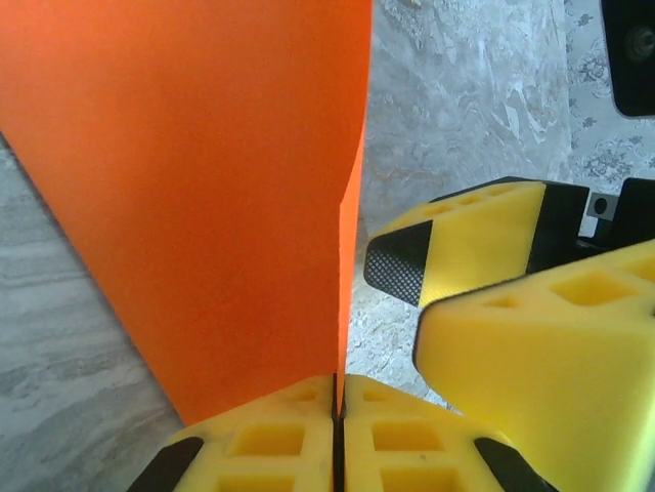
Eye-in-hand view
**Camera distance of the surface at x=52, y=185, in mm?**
70 millimeters

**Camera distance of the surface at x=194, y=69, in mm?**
90 millimeters

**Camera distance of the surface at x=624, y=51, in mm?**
113 millimeters

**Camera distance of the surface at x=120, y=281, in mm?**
79 millimeters

